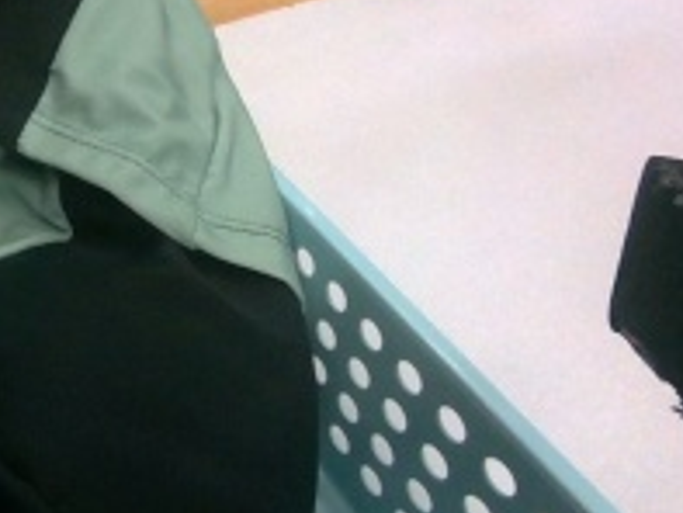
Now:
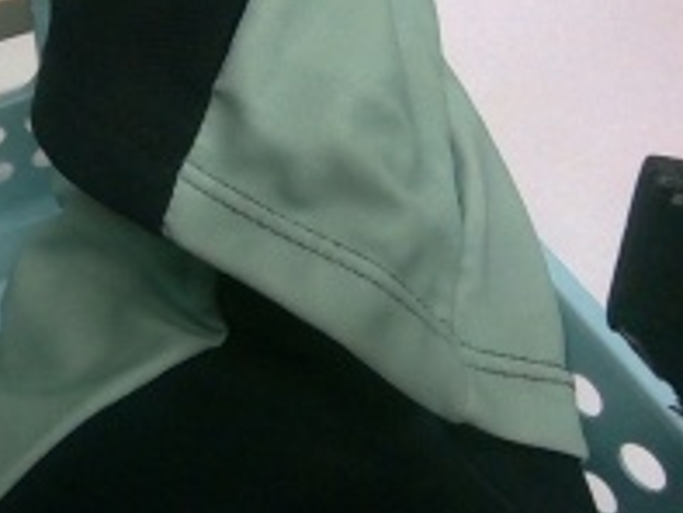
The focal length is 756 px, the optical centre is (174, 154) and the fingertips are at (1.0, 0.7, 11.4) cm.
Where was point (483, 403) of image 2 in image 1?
[210, 238]
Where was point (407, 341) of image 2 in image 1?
[155, 195]
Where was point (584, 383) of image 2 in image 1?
[306, 257]
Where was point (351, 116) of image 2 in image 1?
[126, 76]
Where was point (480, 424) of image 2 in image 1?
[207, 249]
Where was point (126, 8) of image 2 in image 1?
[1, 30]
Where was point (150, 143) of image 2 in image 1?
[13, 102]
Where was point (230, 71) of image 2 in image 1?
[58, 58]
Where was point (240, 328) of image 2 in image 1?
[76, 221]
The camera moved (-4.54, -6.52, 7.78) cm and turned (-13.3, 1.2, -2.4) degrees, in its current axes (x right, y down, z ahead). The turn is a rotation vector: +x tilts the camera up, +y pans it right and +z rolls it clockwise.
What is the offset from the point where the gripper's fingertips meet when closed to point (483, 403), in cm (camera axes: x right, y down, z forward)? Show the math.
In image 1: (210, 238)
Lens distortion: small
Corrected for the turn = (210, 238) rotated by (13.3, -1.2, 2.4) degrees = (194, 63)
Shift in y = 63 - 403 = -340 px
Pixels from centre = 63 - 154 = -91 px
Depth = (focal length × move down - pixels from centre × move ahead) / shift = (756 × (-6.52) - (-91) × 7.78) / (-340) = (-4929.12 - (-707.98)) / (-340) = -4221.14 / (-340) = 12.4 cm
Right of the camera = (x - centre x) × depth / focal length = (483 - 174) × 12.4 / 756 = 5.1 cm
Down from the camera = (y - centre y) × depth / focal length = (403 - 154) × 12.4 / 756 = 4.1 cm
Offset = (right, down, depth) - fingertips = (5.1, 4.1, 12.4) - (1.0, 0.7, 11.4) = (4.1, 3.4, 1.0) cm
Between the fingers? no
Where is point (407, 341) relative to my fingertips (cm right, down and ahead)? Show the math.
In image 1: (155, 195)
Lens distortion: small
Corrected for the turn = (155, 195) rotated by (13.3, -1.2, 2.4) degrees = (141, 17)
Shift in y = 17 - 341 = -324 px
Pixels from centre = 17 - 154 = -137 px
Depth = (focal length × move down - pixels from centre × move ahead) / shift = (756 × (-6.52) - (-137) × 7.78) / (-324) = (-4929.12 - (-1065.86)) / (-324) = -3863.26 / (-324) = 11.9 cm
Right of the camera = (x - centre x) × depth / focal length = (407 - 174) × 11.9 / 756 = 3.7 cm
Down from the camera = (y - centre y) × depth / focal length = (341 - 154) × 11.9 / 756 = 2.9 cm
Offset = (right, down, depth) - fingertips = (3.7, 2.9, 11.9) - (1.0, 0.7, 11.4) = (2.7, 2.2, 0.5) cm
Between the fingers? no
